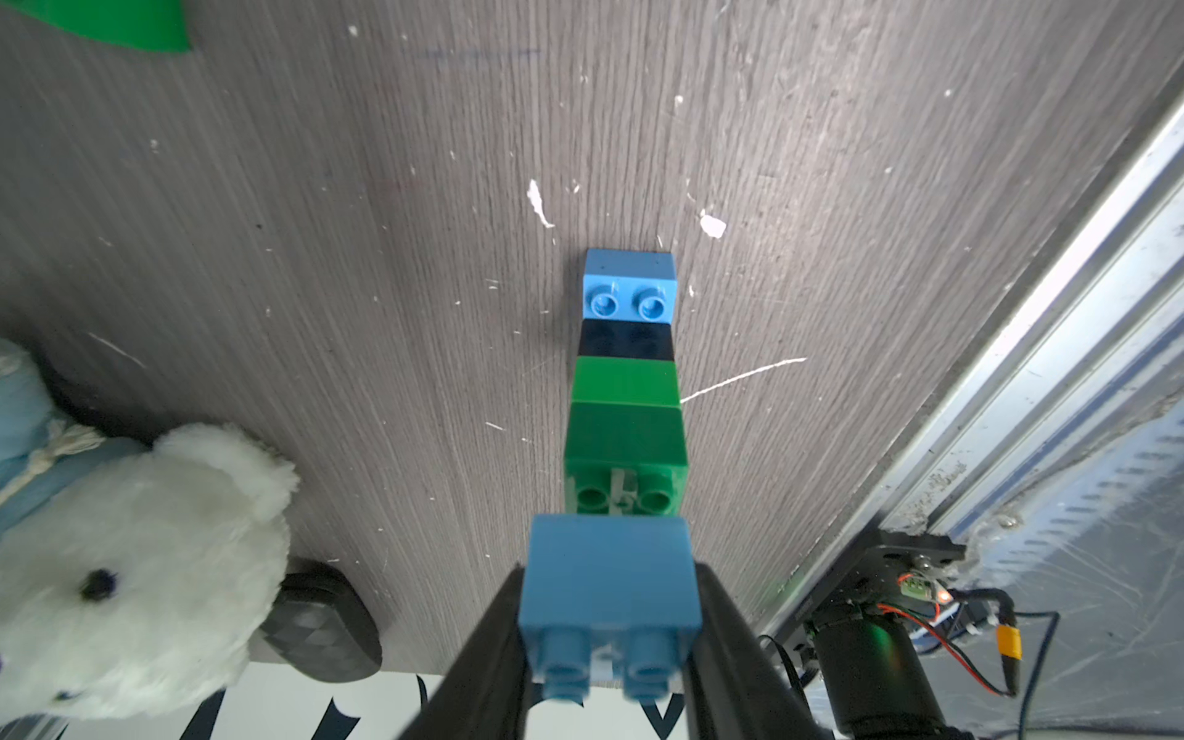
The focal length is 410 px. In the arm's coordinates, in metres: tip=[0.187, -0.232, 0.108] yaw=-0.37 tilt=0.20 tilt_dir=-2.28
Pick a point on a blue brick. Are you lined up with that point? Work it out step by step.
Blue brick: pixel (607, 602)
Where the gripper would land: (602, 590)
Offset right in the image ≈ 0.002 m
Offset up in the image ≈ 0.023 m (measured parallel to the ground, though from here the point appears below the landing spot)
Image right, in the arm's axes = (cos(yaw), sin(yaw)) = (cos(-0.37), sin(-0.37)) = (0.932, -0.362)
Image up, in the arm's axes = (-sin(yaw), cos(yaw)) = (0.362, 0.932)
Move = offset right · image right + offset up · image up = 0.002 · (0.932, -0.362) + 0.023 · (0.362, 0.932) = (0.010, 0.021) m
Target = tip + move = (0.187, -0.232) + (0.010, 0.021) = (0.197, -0.211) m
Length of the move = √(0.010² + 0.021²) = 0.023 m
Lined up (within 0.02 m)? 0.023 ≥ 0.02, so no
